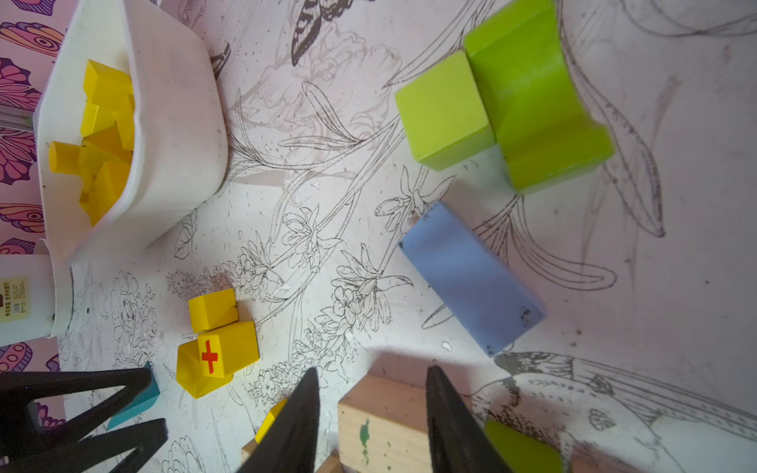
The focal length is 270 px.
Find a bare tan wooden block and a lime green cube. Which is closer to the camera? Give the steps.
Bare tan wooden block: at (382, 408), depth ≈ 12.8 cm
Lime green cube: at (442, 112), depth ≈ 10.2 cm
Comparison: 10.2 < 12.8
Answer: lime green cube
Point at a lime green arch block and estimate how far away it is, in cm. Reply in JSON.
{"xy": [553, 142], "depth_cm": 8.8}
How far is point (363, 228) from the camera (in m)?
0.158
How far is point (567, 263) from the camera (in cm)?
10.9
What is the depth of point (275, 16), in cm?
19.0
